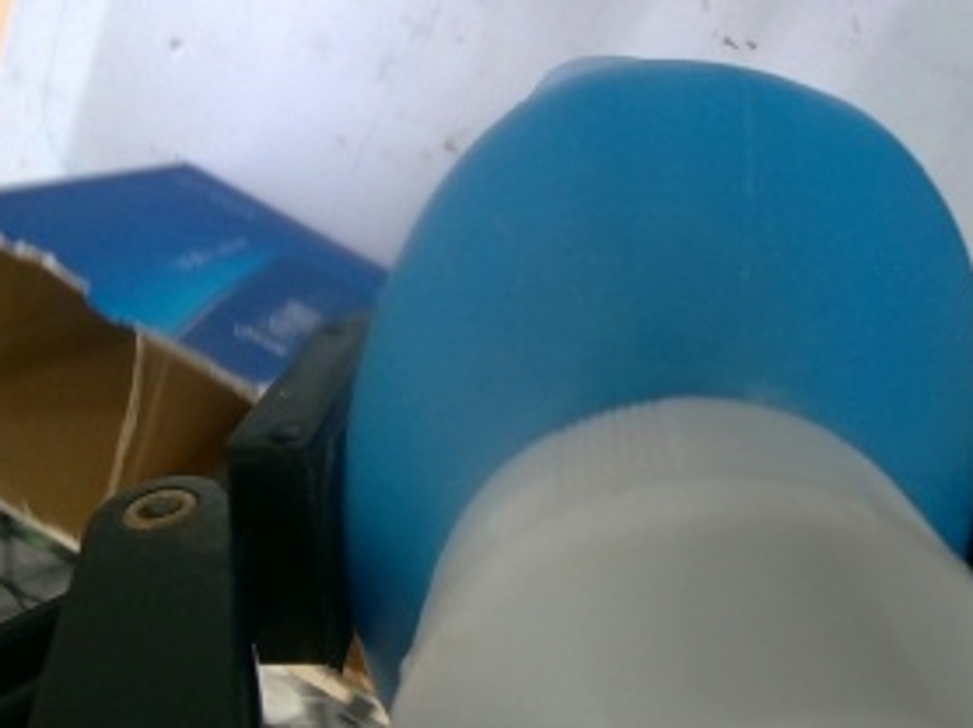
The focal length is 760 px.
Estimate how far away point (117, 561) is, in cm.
6.3
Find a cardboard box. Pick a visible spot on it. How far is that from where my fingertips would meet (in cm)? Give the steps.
Where the fingertips would meet: pixel (590, 359), depth ≈ 11.4 cm
Cardboard box: pixel (110, 299), depth ≈ 26.2 cm
Forward = object depth - fingertip depth = 26.2 - 11.4 = 14.8 cm
Right of the fingertips ≈ -15.4 cm
Down from the fingertips ≈ -1.1 cm
Total distance = √(forward² + right² + down²) = √(14.8² + (-15.4)² + (-1.1)²) = 21.4 cm
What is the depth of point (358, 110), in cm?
38.9
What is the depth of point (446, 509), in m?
0.071
